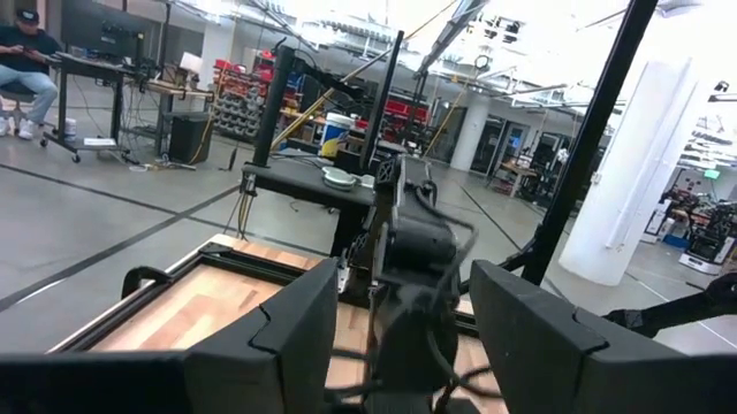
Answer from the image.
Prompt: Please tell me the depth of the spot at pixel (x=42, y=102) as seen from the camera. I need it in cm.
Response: 369.7 centimetres

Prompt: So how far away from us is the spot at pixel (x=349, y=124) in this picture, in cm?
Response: 182.8 centimetres

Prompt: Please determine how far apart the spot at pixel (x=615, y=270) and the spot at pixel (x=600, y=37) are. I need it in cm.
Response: 260.7 centimetres

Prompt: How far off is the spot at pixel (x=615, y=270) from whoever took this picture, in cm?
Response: 360.6 centimetres

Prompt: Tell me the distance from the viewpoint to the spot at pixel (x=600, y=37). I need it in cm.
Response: 414.7 centimetres

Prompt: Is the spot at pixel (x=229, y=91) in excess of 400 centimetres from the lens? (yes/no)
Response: yes

